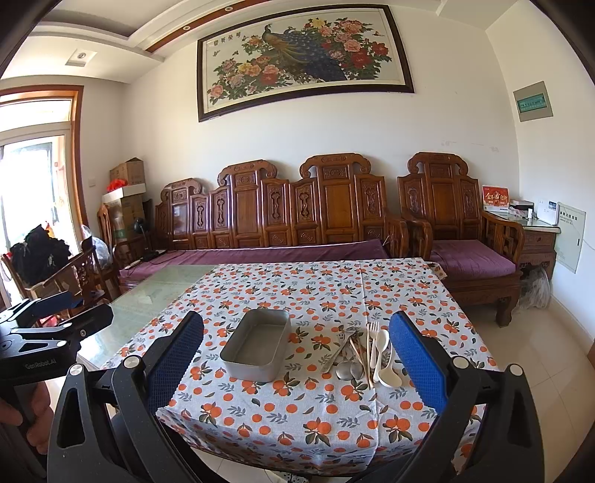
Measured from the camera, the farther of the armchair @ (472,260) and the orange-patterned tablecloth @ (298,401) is the armchair.
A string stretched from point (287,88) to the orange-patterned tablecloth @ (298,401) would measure 1.90 m.
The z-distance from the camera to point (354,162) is 1.53 m.
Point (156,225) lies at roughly 2.00 m from the camera.
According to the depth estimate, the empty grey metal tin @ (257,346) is 0.53 m from the camera.
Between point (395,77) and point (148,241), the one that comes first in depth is point (395,77).
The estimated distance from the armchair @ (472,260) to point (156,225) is 2.61 m.
